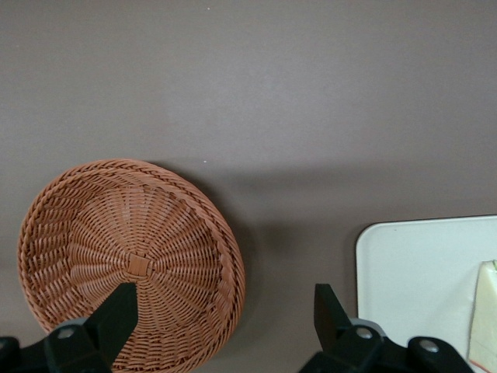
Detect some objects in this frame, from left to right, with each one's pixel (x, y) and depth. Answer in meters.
brown wicker basket: [99, 226]; 0.413 m
white tray: [416, 277]; 0.393 m

